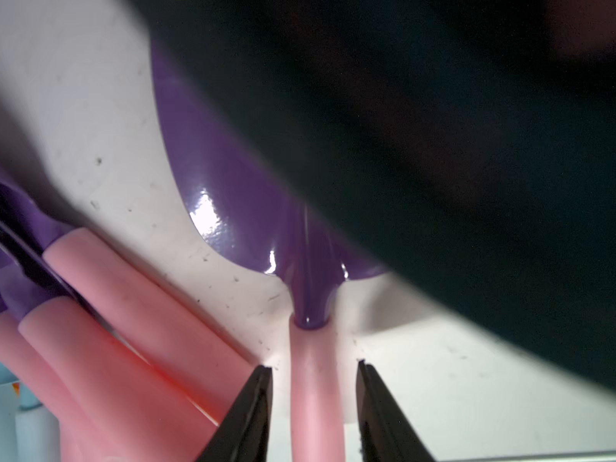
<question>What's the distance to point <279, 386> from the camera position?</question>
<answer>around 0.144m</answer>
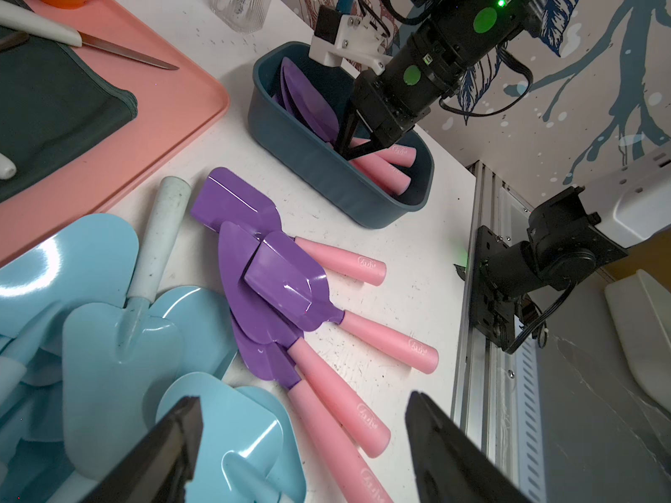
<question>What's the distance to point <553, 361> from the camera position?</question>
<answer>around 0.453m</answer>
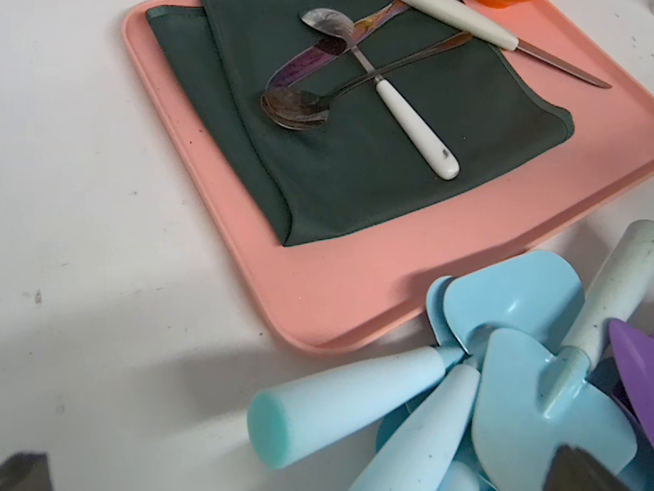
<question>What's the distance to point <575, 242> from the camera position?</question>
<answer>around 0.358m</answer>
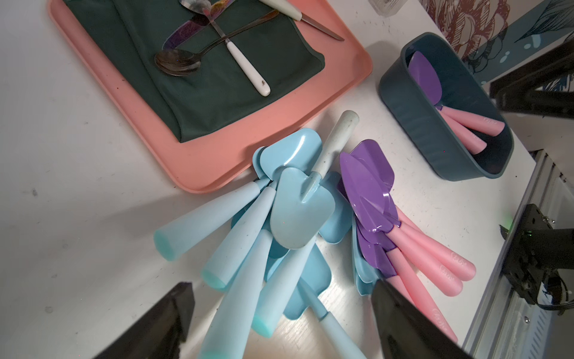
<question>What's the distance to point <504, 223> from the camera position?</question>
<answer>around 0.392m</answer>
